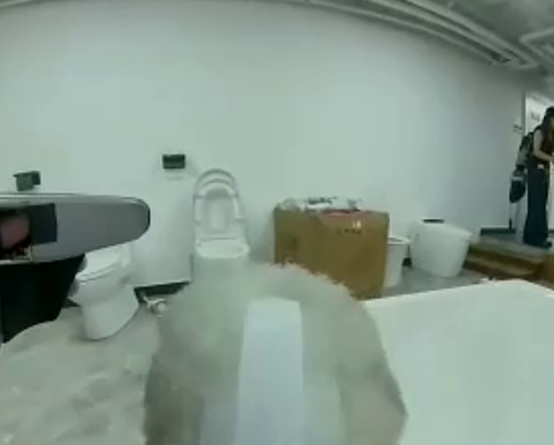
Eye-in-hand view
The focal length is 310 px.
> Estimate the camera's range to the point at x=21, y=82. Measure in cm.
That's 201.6 centimeters.
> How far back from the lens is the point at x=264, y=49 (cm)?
The camera is 260.3 centimeters from the point at x=264, y=49.
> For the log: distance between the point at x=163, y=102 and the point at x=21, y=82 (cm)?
I'd say 117.9 centimeters.
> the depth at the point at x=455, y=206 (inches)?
134.4 inches from the camera.
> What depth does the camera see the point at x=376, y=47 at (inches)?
About 115.6 inches from the camera.
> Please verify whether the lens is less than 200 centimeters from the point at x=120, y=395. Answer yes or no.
Yes
